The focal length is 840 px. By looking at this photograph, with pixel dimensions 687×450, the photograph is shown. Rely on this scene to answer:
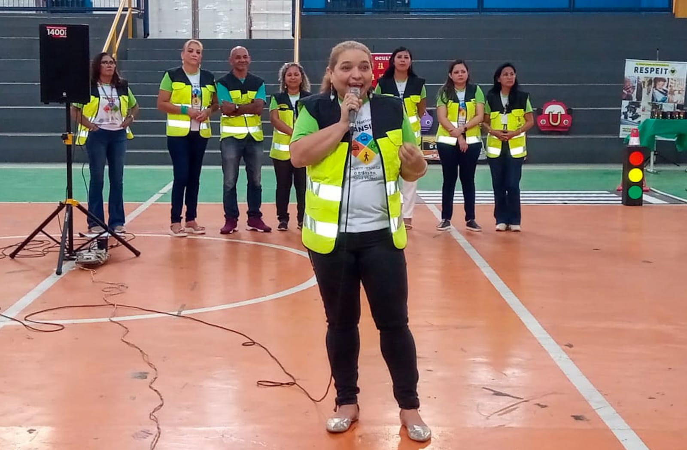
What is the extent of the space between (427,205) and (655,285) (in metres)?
4.80

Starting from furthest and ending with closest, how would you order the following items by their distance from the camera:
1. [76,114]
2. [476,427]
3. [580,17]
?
[580,17]
[76,114]
[476,427]

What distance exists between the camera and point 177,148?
342 inches

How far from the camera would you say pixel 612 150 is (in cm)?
1623

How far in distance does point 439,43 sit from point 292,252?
12.1 m

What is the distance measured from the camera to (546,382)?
14.8 ft

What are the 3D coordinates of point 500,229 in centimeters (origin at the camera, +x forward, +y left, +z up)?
(930, -173, -5)

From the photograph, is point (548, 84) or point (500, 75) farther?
point (548, 84)

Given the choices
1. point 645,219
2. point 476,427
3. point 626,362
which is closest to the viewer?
point 476,427

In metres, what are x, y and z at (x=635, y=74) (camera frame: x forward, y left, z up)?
(14.43, -5.00, 2.58)

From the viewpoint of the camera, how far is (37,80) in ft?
59.5

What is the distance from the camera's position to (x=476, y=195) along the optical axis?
12.2m

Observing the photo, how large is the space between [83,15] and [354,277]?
18097 mm

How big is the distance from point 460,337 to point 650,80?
417 inches

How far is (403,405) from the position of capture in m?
3.89

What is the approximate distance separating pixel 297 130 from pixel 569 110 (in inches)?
552

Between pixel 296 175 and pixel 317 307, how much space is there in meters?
3.47

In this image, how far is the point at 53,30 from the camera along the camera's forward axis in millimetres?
7195

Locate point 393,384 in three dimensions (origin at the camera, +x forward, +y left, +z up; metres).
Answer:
(4.04, -0.24, -0.76)

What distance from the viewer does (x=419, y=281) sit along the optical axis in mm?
6918

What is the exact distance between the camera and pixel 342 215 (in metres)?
3.69

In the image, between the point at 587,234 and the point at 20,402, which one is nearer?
the point at 20,402

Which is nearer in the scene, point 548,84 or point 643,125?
point 643,125
